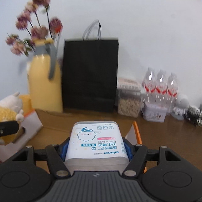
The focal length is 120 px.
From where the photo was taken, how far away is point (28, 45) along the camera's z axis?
0.456 metres

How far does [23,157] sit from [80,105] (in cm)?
47.8

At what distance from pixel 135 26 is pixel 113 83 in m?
0.332

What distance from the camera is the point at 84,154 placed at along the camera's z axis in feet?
0.287

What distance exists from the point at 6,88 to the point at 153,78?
3.627 ft

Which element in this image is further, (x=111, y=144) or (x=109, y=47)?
(x=109, y=47)

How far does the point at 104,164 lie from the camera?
0.079 m

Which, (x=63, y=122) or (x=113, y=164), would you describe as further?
(x=63, y=122)

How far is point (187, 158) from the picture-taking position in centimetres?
25.1

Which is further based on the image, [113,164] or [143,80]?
[143,80]

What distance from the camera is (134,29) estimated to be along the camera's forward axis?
48.7cm

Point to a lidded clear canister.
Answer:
(129, 101)

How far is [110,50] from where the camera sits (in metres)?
0.440

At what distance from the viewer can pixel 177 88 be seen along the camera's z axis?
49.3cm

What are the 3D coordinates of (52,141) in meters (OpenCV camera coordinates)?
(-0.144, 0.118, 0.309)

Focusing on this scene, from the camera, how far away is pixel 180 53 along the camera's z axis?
18.64 inches

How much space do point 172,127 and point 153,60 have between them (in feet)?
1.104

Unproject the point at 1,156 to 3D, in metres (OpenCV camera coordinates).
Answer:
(-0.244, 0.129, 0.179)
